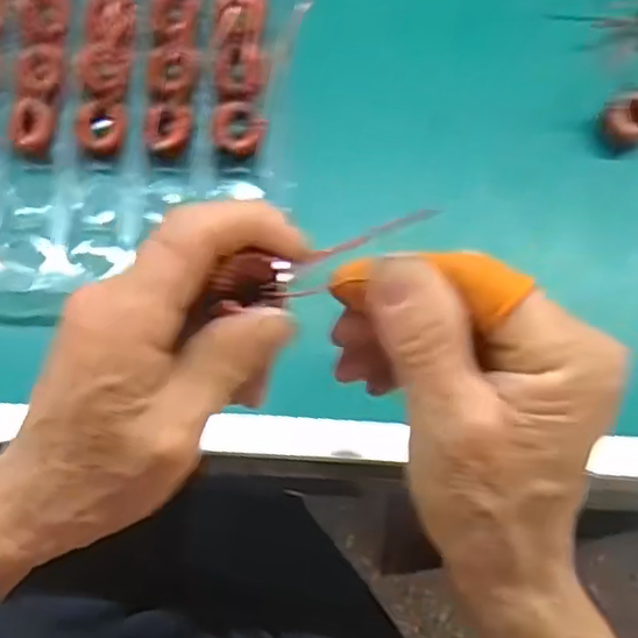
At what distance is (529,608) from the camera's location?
25.7 centimetres

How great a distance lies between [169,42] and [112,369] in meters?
0.232

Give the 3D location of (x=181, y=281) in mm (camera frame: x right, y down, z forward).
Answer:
(-43, -11, 218)

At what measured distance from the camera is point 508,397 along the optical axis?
24.1 cm

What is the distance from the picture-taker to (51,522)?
0.222 metres

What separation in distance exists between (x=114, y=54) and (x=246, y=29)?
2.61 inches

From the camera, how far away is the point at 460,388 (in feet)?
0.780

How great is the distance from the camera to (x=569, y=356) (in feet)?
0.778

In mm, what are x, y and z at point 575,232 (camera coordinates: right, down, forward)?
(116, -37, 406)

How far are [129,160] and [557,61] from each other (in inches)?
8.98

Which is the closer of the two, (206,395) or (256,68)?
(206,395)

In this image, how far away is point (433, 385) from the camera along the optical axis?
238 mm

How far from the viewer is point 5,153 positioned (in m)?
0.353

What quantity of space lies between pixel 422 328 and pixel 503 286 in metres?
0.027

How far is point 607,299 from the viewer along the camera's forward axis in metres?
0.400

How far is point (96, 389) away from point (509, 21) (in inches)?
13.21

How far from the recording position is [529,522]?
245 millimetres

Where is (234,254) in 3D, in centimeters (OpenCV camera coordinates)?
(-2.8, -1.9, 23.3)

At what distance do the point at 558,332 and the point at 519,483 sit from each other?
4.6 cm
